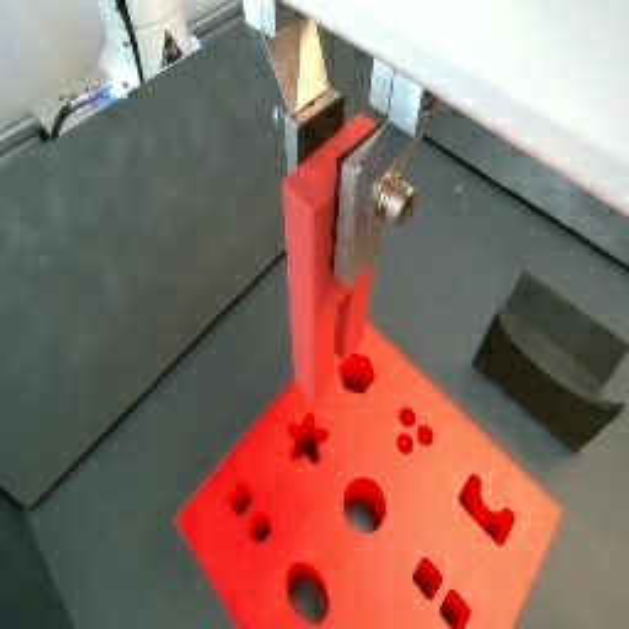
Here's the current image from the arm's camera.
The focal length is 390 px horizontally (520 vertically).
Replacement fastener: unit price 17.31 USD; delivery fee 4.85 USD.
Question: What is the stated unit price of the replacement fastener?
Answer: The stated unit price of the replacement fastener is 17.31 USD.

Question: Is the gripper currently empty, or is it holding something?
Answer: It is holding something.

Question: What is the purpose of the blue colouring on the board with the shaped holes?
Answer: The board is red, not blue.

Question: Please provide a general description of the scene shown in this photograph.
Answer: A metal robotic gripper grasps a red piece above a flat red board perforated with holes of various shapes. A dark block with a curved surface rests nearby on a grey work surface. Part of a white robotic device is visible in the upper left background.

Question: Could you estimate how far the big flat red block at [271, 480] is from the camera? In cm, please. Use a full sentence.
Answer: Looking through the camera, the big flat red block at [271, 480] is about 33.2 centimetres away.

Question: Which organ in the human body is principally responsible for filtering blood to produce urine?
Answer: The kidney.

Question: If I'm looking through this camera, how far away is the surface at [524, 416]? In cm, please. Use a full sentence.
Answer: The photo places the surface at [524, 416] at a depth of 40.9 centimetres.

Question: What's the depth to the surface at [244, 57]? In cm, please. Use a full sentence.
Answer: As far as I can tell, the surface at [244, 57] is 43.0 centimetres from the camera.

